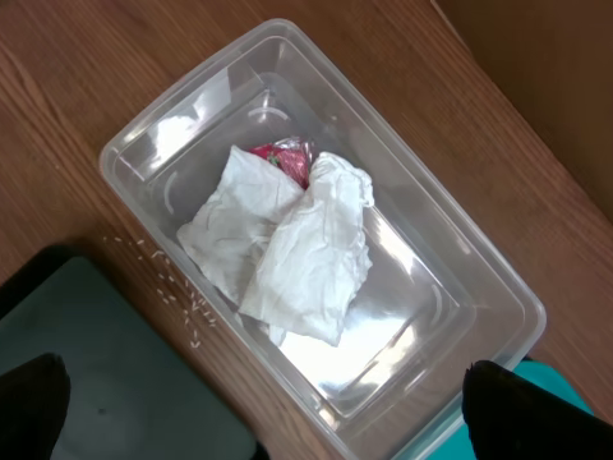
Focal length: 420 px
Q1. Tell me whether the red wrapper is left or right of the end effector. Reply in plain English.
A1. Right, as far as I can tell.

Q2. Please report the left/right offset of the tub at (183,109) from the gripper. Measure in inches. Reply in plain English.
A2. Just about 3 in to the left.

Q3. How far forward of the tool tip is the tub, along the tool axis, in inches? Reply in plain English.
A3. I'd say 10 in.

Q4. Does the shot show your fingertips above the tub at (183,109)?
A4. No.

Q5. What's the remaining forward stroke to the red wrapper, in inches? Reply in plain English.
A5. That'd be 12 in.

